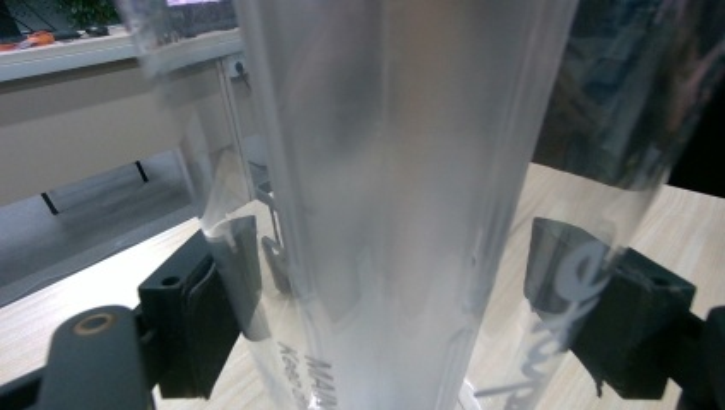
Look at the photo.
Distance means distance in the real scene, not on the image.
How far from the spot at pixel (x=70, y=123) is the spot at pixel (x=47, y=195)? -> 0.78 meters
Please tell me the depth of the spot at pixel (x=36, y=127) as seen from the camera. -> 1.16 meters
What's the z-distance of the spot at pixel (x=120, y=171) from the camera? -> 2.11 meters
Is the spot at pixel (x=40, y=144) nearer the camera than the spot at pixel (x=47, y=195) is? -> yes
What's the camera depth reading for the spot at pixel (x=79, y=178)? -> 1.30 meters
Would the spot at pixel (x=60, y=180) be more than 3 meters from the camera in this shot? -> no
